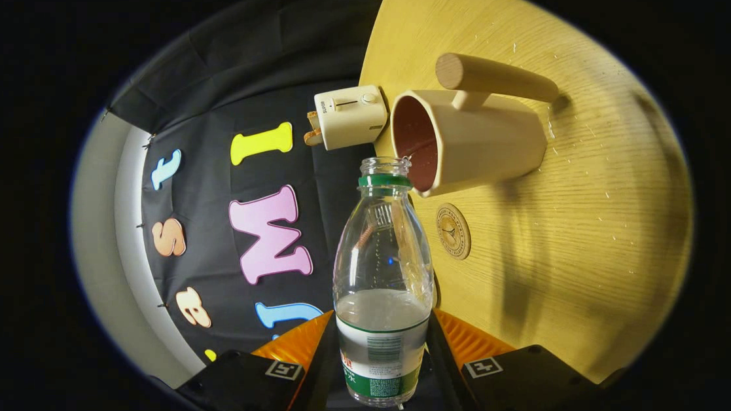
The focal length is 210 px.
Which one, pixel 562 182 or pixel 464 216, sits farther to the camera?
pixel 464 216

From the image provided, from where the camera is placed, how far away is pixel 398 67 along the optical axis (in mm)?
357

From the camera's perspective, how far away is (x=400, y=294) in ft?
0.34

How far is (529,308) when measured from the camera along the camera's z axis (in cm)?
16.6

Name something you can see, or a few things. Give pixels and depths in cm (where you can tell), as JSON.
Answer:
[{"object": "small cream toaster", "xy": [349, 118], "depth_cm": 44.7}, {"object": "light wooden table", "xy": [583, 243]}, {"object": "round wooden coaster", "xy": [453, 231], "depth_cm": 32.2}, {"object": "clear plastic bottle", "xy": [383, 262]}, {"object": "beige cup", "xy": [479, 141], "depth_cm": 11.1}]

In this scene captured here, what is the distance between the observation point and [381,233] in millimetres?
110

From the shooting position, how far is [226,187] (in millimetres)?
766

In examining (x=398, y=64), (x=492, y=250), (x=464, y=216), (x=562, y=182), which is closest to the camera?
(x=562, y=182)

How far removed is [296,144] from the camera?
0.80 metres

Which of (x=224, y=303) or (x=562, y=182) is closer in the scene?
(x=562, y=182)

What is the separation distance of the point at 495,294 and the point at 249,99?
1.26 metres

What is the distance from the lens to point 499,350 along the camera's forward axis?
0.06 metres

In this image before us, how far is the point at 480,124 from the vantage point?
0.11 m

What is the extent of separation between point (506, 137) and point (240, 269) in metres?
0.90

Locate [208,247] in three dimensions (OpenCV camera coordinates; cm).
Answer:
(-68.0, 18.1, 72.1)

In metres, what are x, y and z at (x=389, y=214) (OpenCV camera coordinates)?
(0.013, 0.005, 0.114)

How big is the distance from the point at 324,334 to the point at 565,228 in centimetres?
20.7

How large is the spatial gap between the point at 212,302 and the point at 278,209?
1.965 feet
